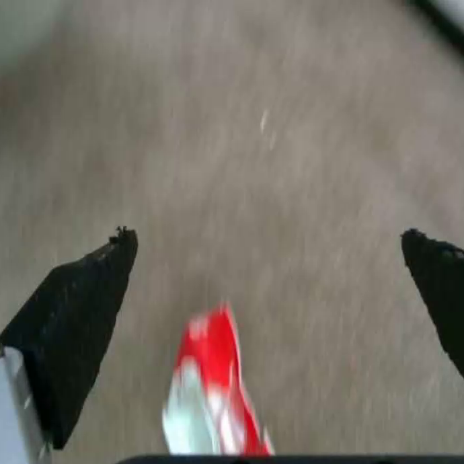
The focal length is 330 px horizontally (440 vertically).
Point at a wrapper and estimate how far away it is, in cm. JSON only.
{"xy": [210, 397], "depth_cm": 25.7}
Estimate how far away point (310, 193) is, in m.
0.420
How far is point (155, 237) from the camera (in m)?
0.352
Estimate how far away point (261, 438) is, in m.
0.300
